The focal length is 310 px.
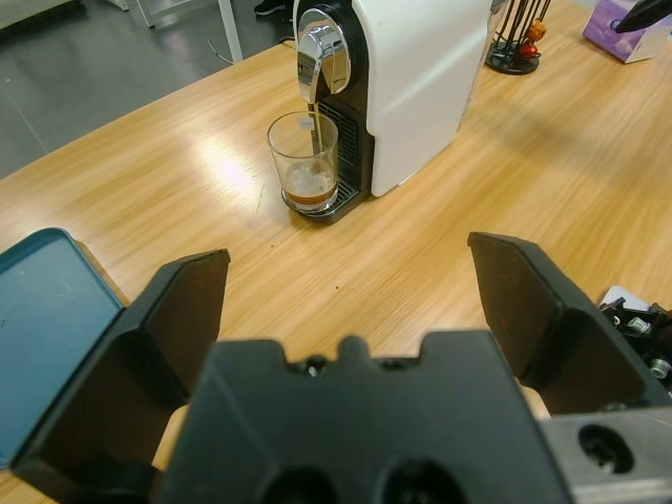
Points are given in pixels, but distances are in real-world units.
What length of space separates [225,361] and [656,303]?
17.22 inches

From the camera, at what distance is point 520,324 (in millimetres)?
88

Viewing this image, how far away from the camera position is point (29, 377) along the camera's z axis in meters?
0.300

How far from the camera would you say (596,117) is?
500 mm

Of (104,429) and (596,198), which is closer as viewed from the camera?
(104,429)

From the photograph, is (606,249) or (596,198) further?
(596,198)

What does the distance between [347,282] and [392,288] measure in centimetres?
5.1

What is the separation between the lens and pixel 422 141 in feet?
1.286

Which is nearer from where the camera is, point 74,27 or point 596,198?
point 596,198

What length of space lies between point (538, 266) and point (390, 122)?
27.7cm

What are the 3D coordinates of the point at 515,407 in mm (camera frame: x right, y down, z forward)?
(25, 20, 46)

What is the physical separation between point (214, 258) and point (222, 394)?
0.069 meters

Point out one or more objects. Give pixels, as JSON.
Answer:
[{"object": "glass", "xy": [302, 160]}]

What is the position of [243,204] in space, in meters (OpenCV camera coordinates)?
(-0.131, -0.090, 0.409)

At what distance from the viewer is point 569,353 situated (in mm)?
75

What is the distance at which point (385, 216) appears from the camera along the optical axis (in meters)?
0.398

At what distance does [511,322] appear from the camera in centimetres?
9.2

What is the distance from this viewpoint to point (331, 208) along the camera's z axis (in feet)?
1.227
